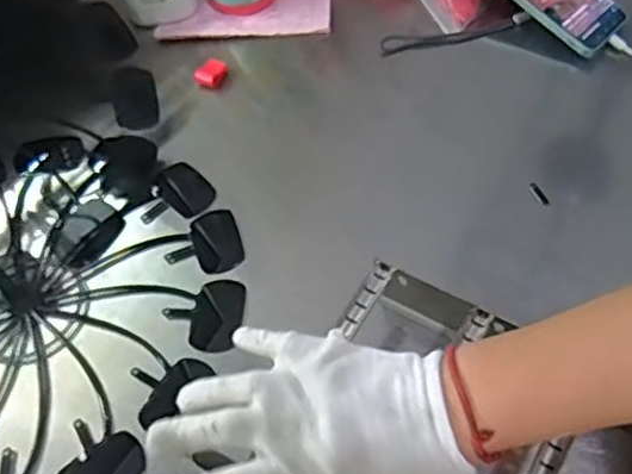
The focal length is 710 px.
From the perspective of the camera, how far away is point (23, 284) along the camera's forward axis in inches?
23.98

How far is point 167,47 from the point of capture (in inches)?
29.26

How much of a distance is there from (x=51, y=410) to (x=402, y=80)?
1.285 feet

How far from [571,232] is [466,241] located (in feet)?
0.47

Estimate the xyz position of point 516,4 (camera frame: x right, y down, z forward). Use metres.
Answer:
(0.191, -0.222, 0.650)

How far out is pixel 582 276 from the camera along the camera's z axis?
0.90 meters

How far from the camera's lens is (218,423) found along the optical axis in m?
0.40

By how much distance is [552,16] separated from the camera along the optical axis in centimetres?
63.2

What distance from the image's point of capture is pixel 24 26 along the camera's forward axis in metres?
0.68

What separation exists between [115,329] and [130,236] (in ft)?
0.28

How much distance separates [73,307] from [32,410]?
81 mm

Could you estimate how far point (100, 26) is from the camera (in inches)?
28.84

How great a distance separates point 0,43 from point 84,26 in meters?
0.09

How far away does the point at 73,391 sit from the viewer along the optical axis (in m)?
0.55

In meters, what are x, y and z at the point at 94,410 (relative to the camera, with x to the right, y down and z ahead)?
(-0.154, 0.123, 0.540)

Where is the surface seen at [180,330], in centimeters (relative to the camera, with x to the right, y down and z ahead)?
(-9.9, 7.0, 55.8)

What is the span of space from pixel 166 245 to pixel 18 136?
180 mm

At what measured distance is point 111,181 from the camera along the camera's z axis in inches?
26.80
